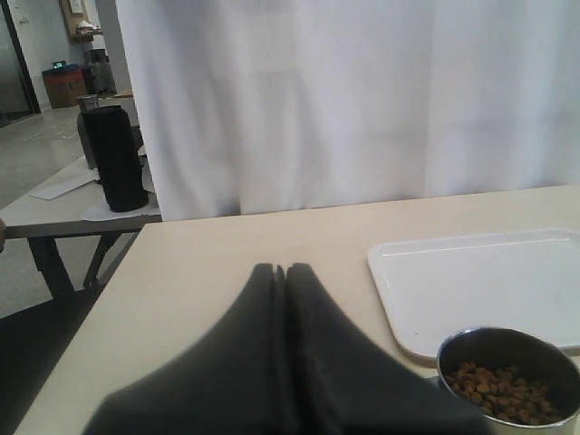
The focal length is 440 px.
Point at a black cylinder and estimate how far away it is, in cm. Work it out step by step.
Position in the image: (107, 124)
Endpoints: (102, 106), (128, 210)
Apparent size = sqrt((128 - 102)**2 + (210 - 106)**2) = 107 px
Real size ~ 20.0 cm
Depth = focal length * real size / apparent size = 440 * 20.0 / 107 = 82.2 cm
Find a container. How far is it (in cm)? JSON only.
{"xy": [494, 348], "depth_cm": 35.5}
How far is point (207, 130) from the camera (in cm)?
70.6
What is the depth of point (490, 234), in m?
0.61
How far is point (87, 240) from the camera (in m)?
1.23
